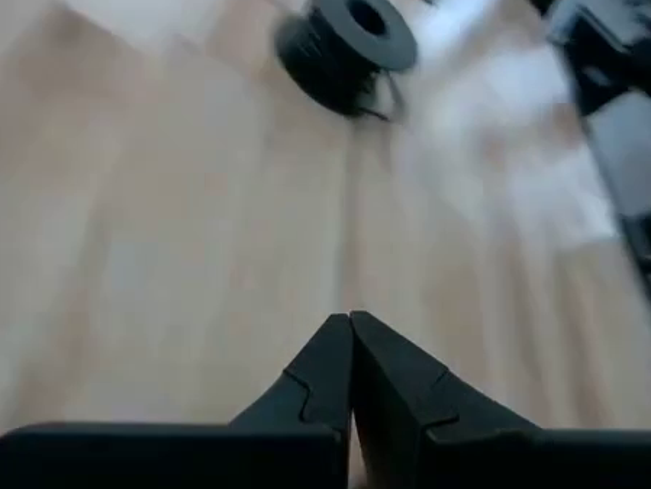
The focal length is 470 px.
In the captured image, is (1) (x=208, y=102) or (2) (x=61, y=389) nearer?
(2) (x=61, y=389)

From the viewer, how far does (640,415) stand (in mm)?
280

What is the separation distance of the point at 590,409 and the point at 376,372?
0.229 m

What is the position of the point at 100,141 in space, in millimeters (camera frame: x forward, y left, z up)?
(153, 75, 34)

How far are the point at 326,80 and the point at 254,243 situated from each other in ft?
0.327

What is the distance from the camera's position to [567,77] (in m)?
0.544

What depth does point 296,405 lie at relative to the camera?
0.063 meters

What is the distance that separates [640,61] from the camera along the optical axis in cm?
72.1

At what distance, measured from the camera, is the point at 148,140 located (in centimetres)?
16.5

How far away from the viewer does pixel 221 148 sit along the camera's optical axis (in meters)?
0.184

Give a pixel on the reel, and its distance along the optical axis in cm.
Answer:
[344, 39], 21.0 cm

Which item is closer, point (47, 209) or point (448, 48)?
point (47, 209)

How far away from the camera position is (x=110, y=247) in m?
0.138

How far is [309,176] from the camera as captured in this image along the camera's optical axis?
0.679 ft

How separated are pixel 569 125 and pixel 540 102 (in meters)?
0.042

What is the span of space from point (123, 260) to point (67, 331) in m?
0.027

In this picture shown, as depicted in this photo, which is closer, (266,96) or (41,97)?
(41,97)

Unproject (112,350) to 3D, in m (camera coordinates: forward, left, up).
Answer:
(0.125, 0.059, -0.029)
